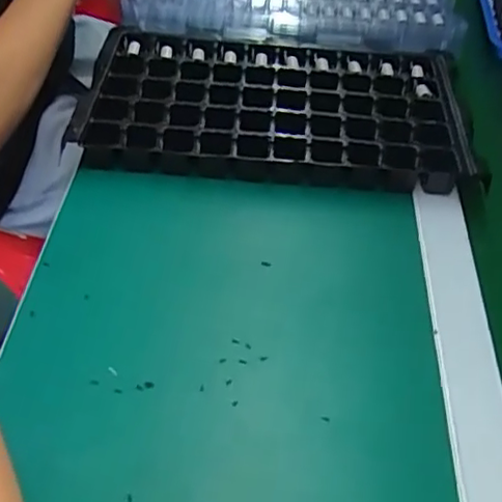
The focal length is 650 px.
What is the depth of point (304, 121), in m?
0.610
